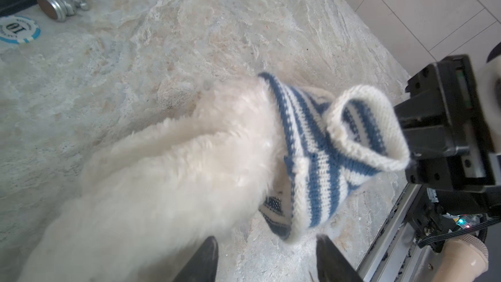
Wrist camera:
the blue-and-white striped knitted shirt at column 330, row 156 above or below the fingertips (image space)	Above
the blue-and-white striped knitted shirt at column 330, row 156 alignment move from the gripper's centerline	Right by 3.9 cm and up by 2.7 cm
